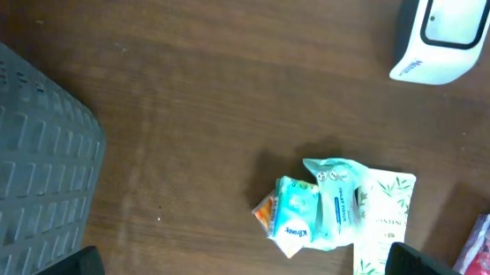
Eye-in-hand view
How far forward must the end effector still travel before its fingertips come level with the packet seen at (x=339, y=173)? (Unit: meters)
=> 0.240
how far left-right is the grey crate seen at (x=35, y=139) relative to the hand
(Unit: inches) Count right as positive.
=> -6.7
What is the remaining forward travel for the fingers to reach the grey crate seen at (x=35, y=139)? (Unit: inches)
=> 5.6
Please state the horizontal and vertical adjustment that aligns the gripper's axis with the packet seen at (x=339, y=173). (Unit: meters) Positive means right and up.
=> (+0.115, -0.099)
